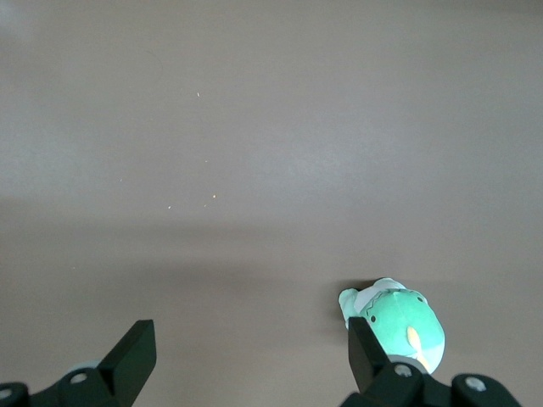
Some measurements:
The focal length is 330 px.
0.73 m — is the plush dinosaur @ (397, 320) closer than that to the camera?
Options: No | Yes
Yes
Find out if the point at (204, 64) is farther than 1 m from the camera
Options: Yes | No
No
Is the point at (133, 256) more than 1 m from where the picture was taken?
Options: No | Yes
No
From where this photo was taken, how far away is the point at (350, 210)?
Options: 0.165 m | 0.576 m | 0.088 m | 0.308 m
0.576 m
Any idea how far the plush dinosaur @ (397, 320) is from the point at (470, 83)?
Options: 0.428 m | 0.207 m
0.428 m
